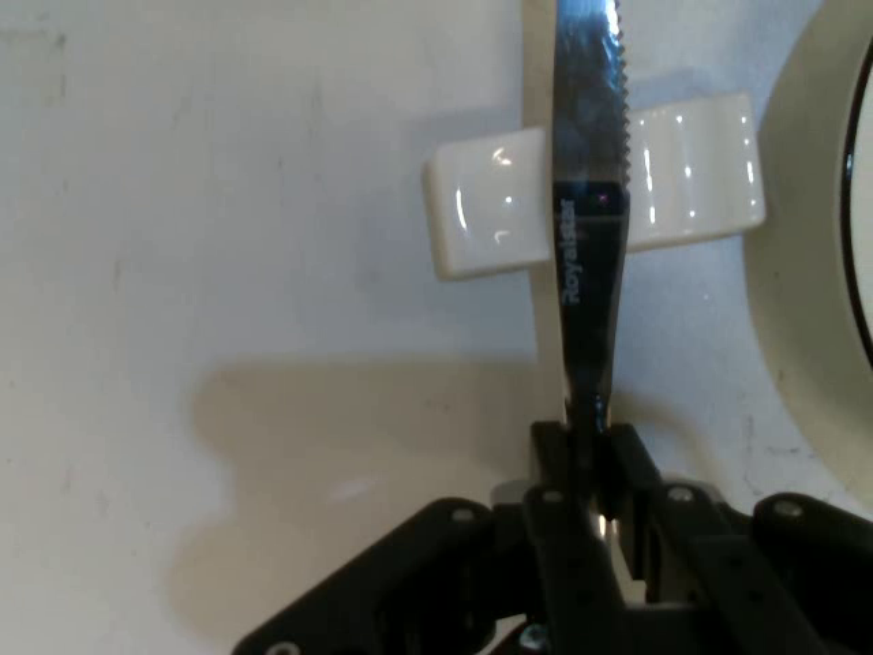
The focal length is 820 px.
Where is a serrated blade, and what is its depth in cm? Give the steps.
Pixel: (589, 130)
Endpoints: (554, 214), (628, 214)
Size in pixels = 628 - 554 = 74 px
Physical size ≈ 1.5 cm
Distance from the camera = focal length × physical size / size in pixels = 820 × 1.5 / 74 = 16.6 cm
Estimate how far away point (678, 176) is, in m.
0.190
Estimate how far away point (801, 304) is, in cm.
20.3
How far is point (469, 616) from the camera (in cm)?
13.3
